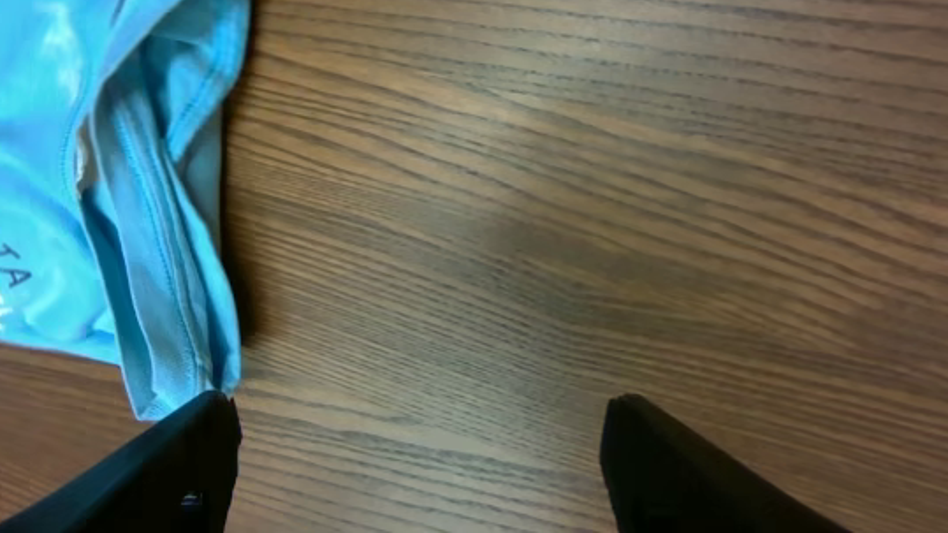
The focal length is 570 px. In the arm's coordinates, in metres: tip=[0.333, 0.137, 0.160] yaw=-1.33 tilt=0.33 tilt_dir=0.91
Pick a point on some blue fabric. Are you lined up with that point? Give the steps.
Blue fabric: at (55, 58)
Going straight down, the gripper lands at: (497, 228)
Offset right in the picture ≈ -0.190 m
Offset up in the picture ≈ 0.073 m
Picture right, in the arm's axes = (cos(yaw), sin(yaw)) = (cos(-1.33), sin(-1.33)) = (0.238, -0.971)
Picture up, in the arm's axes = (-sin(yaw), cos(yaw)) = (0.971, 0.238)
Move = offset right × picture right + offset up × picture up = -0.190 × (0.238, -0.971) + 0.073 × (0.971, 0.238) = (0.026, 0.202) m
Target = tip + move = (0.333, 0.137) + (0.026, 0.202) = (0.359, 0.339) m
Length of the move = √(0.026² + 0.202²) = 0.204 m
Lined up (within 0.02 m)? 0.204 ≥ 0.02, so no
